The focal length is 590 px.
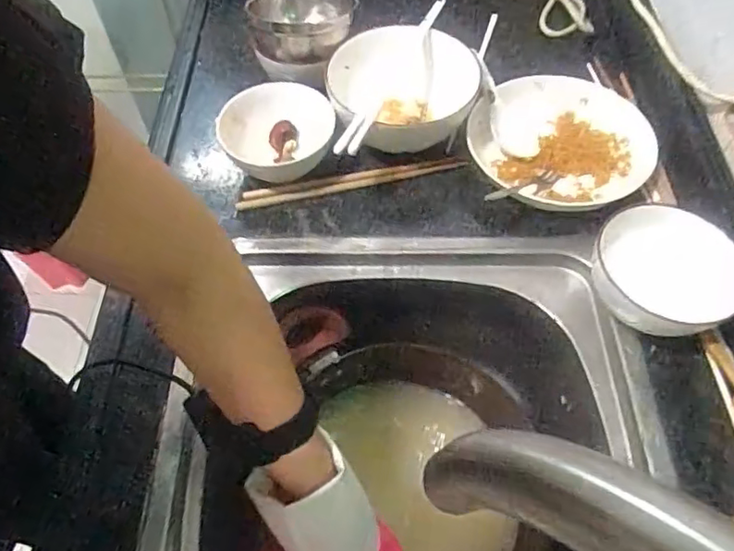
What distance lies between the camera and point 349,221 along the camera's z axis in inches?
22.00

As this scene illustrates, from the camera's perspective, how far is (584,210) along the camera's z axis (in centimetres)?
54.4

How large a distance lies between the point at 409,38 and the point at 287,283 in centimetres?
27.6

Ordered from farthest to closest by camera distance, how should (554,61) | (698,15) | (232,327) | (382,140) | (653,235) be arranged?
(698,15), (554,61), (382,140), (653,235), (232,327)

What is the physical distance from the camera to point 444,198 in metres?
0.575

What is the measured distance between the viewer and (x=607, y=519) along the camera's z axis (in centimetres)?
14.0

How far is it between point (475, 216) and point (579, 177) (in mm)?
111

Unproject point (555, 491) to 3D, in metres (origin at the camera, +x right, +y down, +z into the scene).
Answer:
(0.047, 0.054, 0.151)

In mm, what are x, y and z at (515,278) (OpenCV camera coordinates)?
(134, 3, 547)

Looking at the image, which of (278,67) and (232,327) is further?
(278,67)

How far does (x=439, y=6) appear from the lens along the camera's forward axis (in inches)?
23.55

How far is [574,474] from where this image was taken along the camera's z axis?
0.492ft

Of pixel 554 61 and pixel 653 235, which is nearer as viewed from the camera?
pixel 653 235

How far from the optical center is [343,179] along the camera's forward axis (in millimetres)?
582

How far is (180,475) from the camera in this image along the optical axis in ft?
1.477

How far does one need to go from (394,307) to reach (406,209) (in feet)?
0.311

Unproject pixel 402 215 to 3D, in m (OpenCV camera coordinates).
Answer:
(0.033, -0.057, 0.566)

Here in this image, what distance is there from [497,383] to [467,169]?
8.17 inches

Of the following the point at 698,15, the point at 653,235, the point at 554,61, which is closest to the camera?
the point at 653,235

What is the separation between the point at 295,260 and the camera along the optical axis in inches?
21.52

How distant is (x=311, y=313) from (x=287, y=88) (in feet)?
0.715

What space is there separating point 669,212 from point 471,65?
0.799ft

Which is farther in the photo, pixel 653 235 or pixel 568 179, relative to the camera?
pixel 568 179
